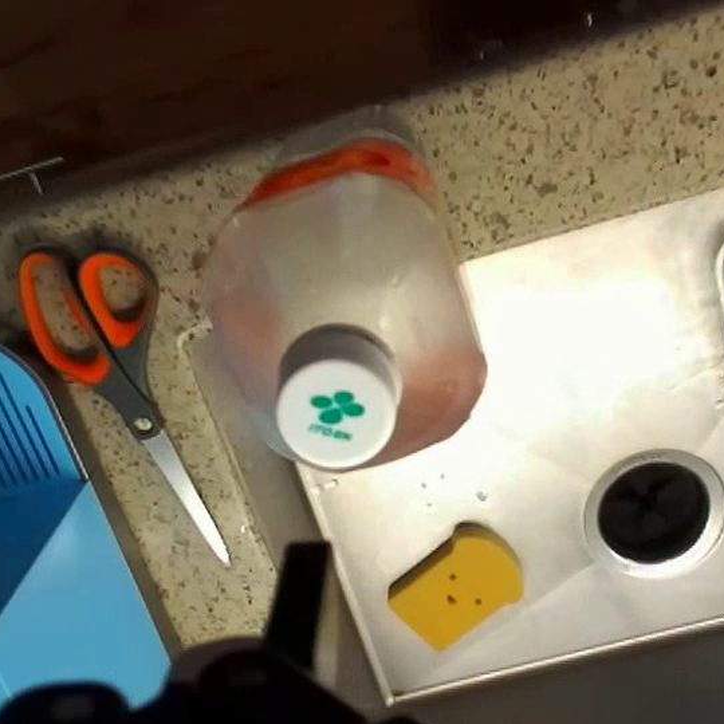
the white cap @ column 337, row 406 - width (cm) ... 3
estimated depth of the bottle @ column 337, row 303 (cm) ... 26
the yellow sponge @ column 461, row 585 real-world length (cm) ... 10
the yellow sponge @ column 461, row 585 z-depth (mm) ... 775
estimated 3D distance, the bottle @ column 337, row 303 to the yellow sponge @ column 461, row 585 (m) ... 0.53
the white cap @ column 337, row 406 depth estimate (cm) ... 24
